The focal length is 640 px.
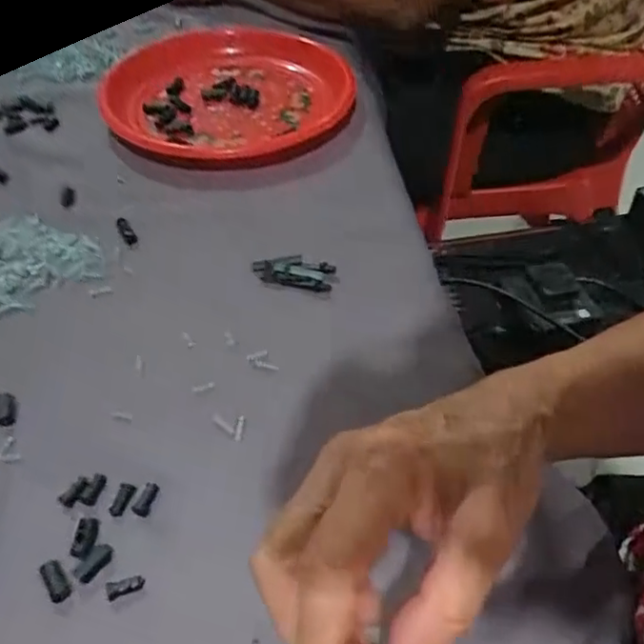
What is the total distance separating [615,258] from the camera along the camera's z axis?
28.03 inches

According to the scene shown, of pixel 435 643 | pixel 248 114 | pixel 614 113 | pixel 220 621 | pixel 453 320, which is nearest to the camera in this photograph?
pixel 435 643

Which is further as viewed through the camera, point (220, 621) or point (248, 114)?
point (248, 114)

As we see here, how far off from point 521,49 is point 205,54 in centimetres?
33.7

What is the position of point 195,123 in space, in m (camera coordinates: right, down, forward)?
(-0.113, -0.177, 0.570)

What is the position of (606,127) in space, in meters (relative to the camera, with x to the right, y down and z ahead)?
(0.335, -0.230, 0.752)

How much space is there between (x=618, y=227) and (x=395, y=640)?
2.044ft

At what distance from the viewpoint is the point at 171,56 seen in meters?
0.620

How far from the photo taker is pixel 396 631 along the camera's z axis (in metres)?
0.202

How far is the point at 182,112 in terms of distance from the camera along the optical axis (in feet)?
1.880

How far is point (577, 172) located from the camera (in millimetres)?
789

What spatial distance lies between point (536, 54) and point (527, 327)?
12.18 inches

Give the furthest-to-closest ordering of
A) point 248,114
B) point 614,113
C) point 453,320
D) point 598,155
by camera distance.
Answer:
1. point 598,155
2. point 614,113
3. point 248,114
4. point 453,320

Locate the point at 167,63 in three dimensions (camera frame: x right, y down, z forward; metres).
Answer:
(-0.152, -0.254, 0.627)

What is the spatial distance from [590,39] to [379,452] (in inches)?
24.50

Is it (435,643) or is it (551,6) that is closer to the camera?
(435,643)

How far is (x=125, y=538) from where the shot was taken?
0.313 m

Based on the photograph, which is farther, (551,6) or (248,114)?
(551,6)

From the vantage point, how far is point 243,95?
59.2 centimetres

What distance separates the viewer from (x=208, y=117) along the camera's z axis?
22.50 inches

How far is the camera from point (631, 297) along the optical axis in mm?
616

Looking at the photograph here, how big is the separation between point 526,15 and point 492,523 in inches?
23.98

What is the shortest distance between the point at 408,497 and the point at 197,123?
456mm
